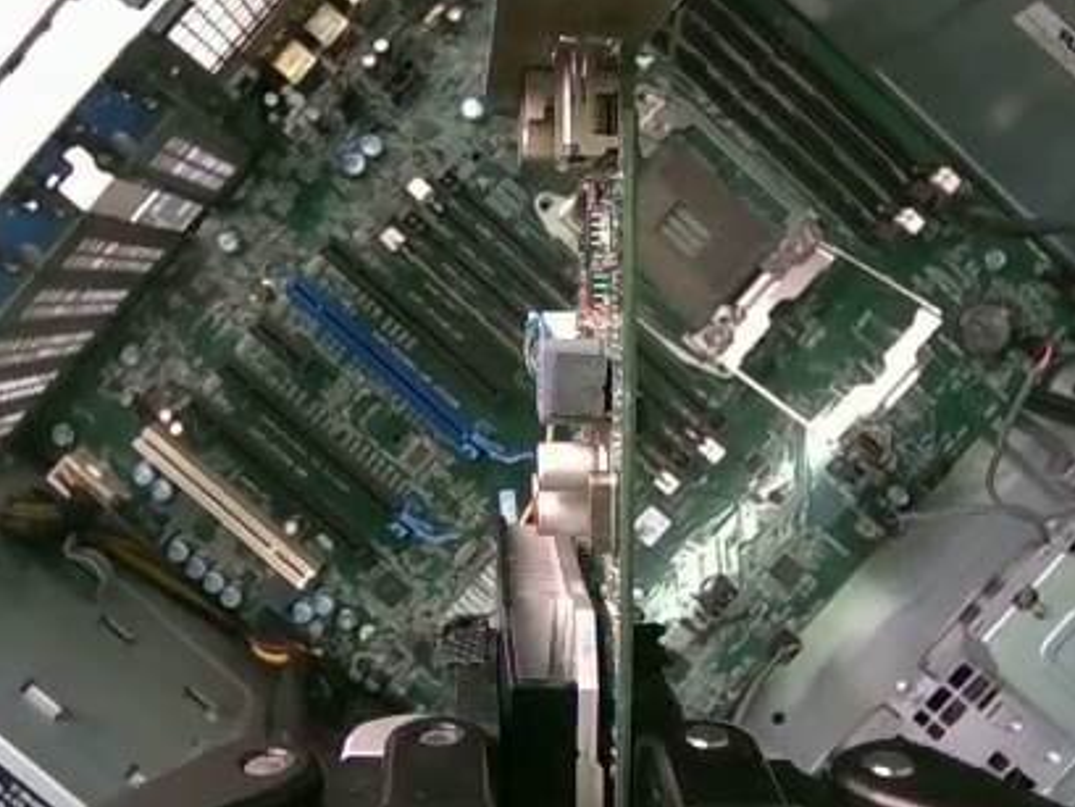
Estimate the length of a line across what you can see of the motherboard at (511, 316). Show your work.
Actual span ≈ 30.2 cm
Edges: (238, 75), (829, 596)
Apparent span = √((829 − 238)² + (596 − 75)²) = 788 px
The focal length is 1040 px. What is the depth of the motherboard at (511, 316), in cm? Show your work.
Depth = focal length × actual span / apparent span = 1040 × 30.2 / 788 = 39.9 cm
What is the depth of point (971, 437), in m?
0.41
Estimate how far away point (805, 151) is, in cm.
40.0
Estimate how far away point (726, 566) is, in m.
0.41
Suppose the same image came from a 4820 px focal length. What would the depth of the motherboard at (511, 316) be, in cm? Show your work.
Depth = focal length × actual span / apparent span = 4820 × 30.2 / 788 = 184.7 cm
